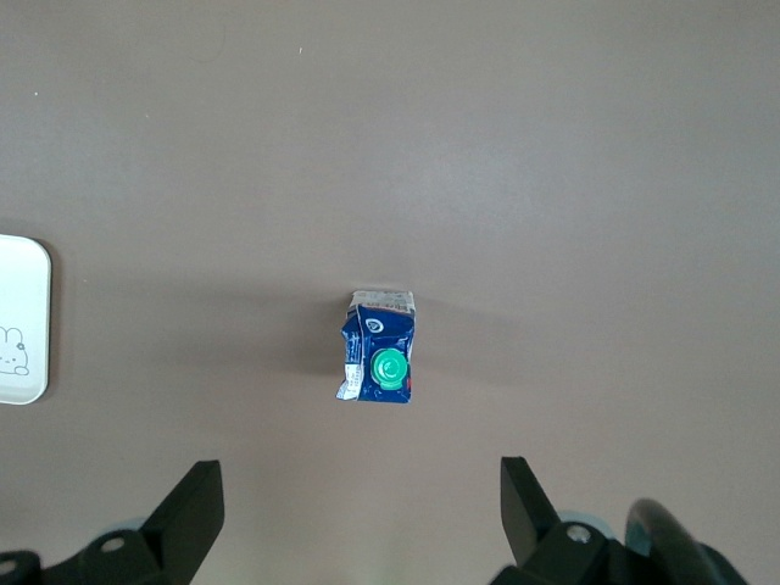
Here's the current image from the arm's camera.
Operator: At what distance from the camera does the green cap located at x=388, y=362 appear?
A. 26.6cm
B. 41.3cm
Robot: B. 41.3cm
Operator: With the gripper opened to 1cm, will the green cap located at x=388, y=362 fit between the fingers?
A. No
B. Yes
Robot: A. No
